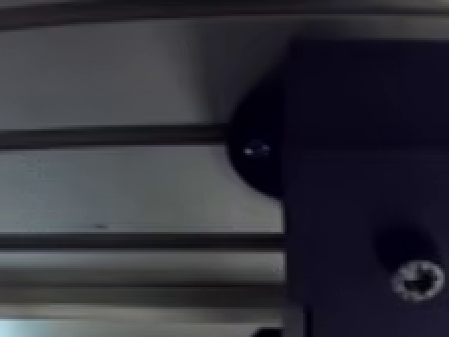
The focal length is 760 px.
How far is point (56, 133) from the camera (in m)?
0.28
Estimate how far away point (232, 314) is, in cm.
31.8
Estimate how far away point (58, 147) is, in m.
0.28
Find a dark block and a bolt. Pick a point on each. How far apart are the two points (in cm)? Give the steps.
Dark block: at (420, 129), depth ≈ 20.3 cm
Bolt: at (420, 276), depth ≈ 21.5 cm
Gap across the image ≈ 4.0 cm
Depth gap = 21.5 − 20.3 = 1.2 cm
Total distance = √(gap across the image² + depth gap²) = √(4.0² + 1.2²) = 4.2 cm
